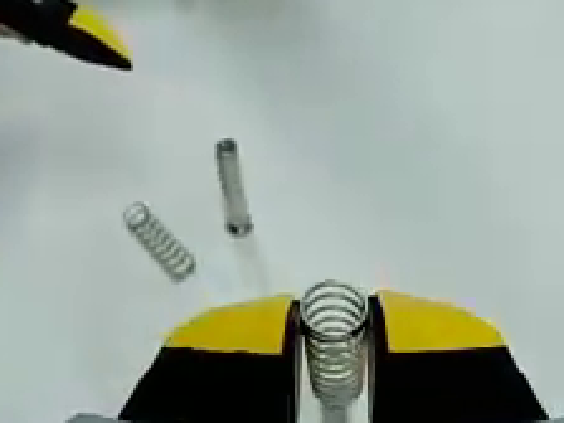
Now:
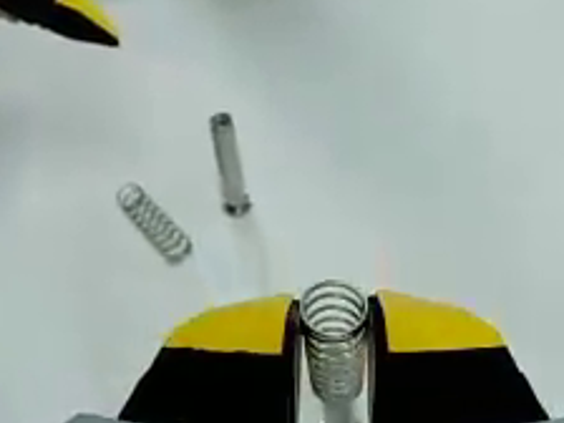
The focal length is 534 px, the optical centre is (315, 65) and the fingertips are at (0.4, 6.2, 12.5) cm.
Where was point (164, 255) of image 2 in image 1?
[168, 272]
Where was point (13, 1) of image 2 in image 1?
[26, 22]
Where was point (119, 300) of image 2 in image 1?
[124, 316]
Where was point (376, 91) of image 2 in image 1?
[375, 115]
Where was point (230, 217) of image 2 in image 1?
[233, 237]
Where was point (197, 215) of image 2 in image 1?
[201, 235]
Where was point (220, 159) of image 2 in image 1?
[224, 183]
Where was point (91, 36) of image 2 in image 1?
[104, 59]
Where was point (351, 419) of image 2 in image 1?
out of view
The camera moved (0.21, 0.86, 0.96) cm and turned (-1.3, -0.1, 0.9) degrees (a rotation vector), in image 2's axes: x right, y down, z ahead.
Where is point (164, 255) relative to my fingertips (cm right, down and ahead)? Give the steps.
In image 1: (168, 272)
Lens distortion: too large to triangulate
Estimated depth ≈ 24.6 cm
Right of the camera ≈ -7.5 cm
Down from the camera ≈ 9.5 cm
From the fingertips = (right, down, depth) - fingertips = (-7.5, 9.5, 24.6) - (0.4, 6.2, 12.5) = (-7.9, 3.3, 12.1) cm
Between the fingers? no
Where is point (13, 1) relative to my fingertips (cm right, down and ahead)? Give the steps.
In image 1: (26, 22)
Lens distortion: too large to triangulate
Estimated depth ≈ 27.9 cm
Right of the camera ≈ -17.9 cm
Down from the camera ≈ -3.8 cm
From the fingertips = (right, down, depth) - fingertips = (-17.9, -3.8, 27.9) - (0.4, 6.2, 12.5) = (-18.3, -10.0, 15.4) cm
Between the fingers? no
